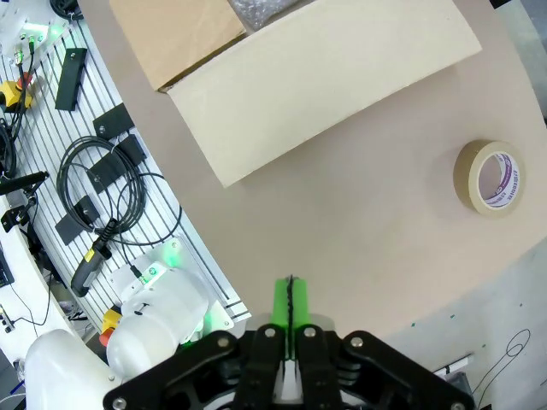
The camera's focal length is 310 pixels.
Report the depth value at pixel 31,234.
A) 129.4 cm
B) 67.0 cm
B
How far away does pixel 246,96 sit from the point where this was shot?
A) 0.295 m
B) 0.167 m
A
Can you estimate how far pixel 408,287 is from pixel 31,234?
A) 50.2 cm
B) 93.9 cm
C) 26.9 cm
B
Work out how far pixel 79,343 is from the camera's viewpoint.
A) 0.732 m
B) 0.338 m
B
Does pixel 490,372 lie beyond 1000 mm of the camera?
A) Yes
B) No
A
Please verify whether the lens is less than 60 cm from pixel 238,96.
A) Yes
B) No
A
